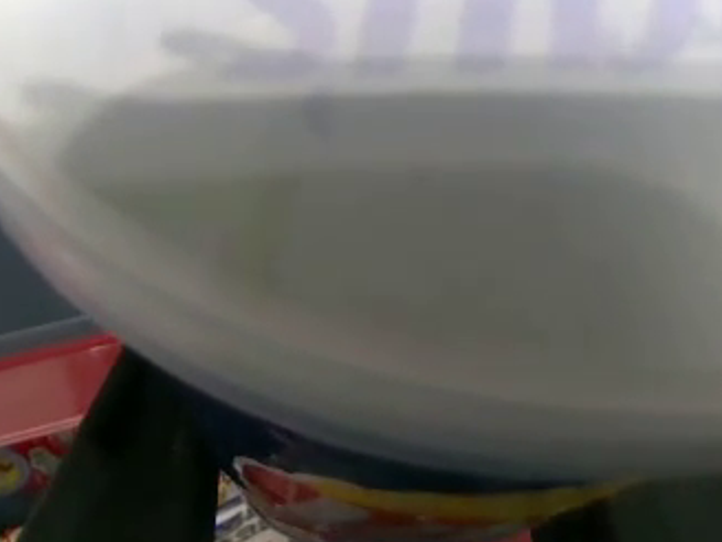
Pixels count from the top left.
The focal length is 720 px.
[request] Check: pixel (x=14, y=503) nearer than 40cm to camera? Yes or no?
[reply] no
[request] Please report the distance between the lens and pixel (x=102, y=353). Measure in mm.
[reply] I'd estimate 303mm.
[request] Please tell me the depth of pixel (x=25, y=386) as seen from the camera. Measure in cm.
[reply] Somewhere near 29.5cm.
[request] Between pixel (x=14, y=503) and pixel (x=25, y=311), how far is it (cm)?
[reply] Best guess: 39.9cm.
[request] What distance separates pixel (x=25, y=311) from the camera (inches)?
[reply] Looks like 12.2in.
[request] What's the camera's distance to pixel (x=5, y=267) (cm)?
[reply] I'd estimate 32.7cm.
